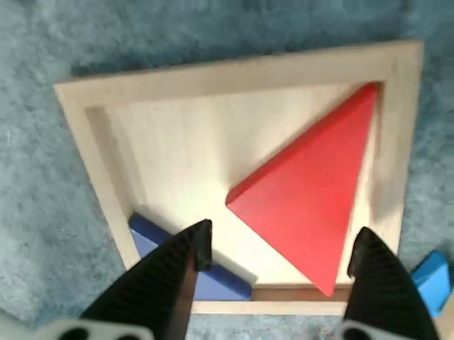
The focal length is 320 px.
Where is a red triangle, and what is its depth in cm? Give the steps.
Location: (306, 192)
Edge pixels: (258, 169), (355, 190)
Span in pixels = √((355 - 258)² + (190 - 169)²) = 99 px
Real span ≈ 3.7 cm
Depth = focal length · real span / span in pixels = 320 · 3.7 / 99 = 12.0 cm
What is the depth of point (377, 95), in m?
0.105
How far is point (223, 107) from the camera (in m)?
0.115
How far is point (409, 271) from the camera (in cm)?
14.6
